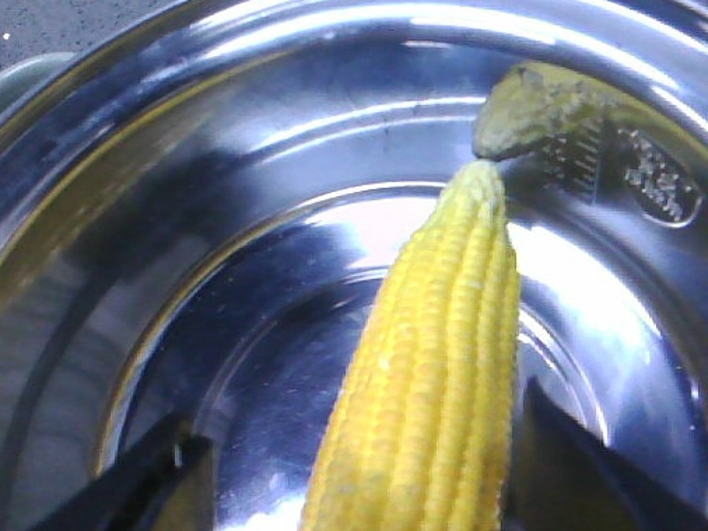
Could you tell me how far apart the spot at (72, 283) and the spot at (108, 17) really are?
(a) 13.2cm (b) 26.6cm

(b)

Looking at this photo, what's the depth of the spot at (473, 429)?
(a) 4.0cm (b) 2.3cm (c) 6.8cm (d) 11.7cm

(d)

dist the spot at (428, 408) to the spot at (323, 41)?
(a) 11.6cm (b) 6.1cm

(a)

Please report how much more distance separates the camera from the spot at (108, 17) than from the spot at (428, 408).
(a) 20.8cm (b) 29.4cm

(b)

Depth to the spot at (679, 219), please.
(a) 9.8cm (b) 5.5cm (c) 30.7cm (d) 17.4cm

(d)

Is the camera more than 30cm away from the spot at (670, 48)?
(a) No (b) Yes

(a)

Measure the straight-line distance from the spot at (473, 429) to the spot at (679, 219).
(a) 9.1cm (b) 18.8cm

(a)

